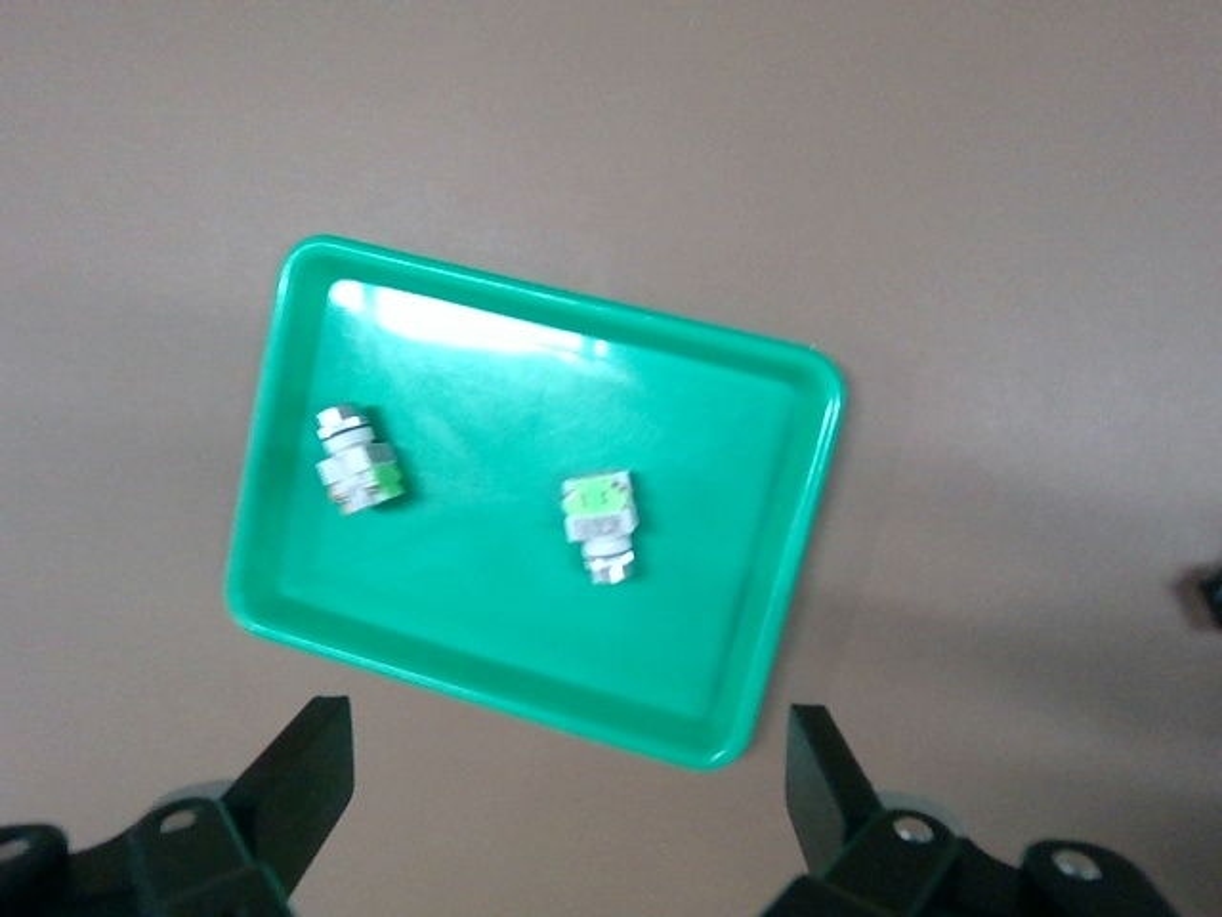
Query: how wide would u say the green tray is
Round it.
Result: about 34 centimetres
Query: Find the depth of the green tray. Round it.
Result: about 45 centimetres
